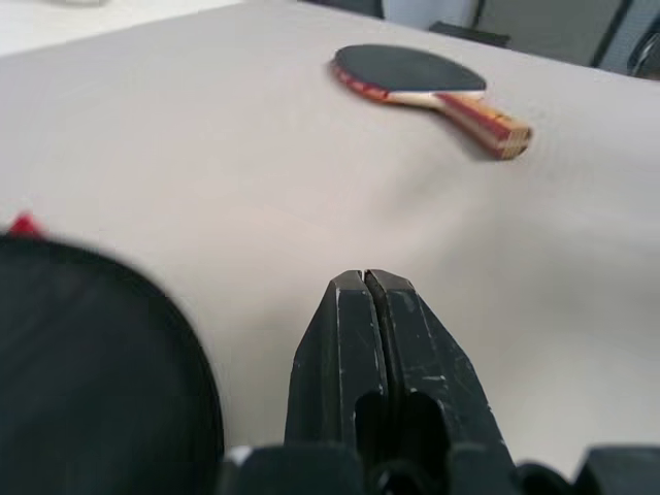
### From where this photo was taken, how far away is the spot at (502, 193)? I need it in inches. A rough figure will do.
10

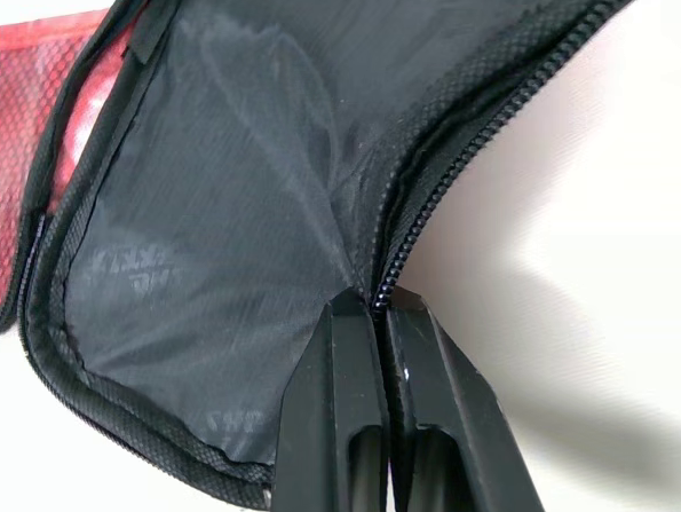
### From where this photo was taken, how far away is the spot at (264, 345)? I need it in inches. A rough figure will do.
4

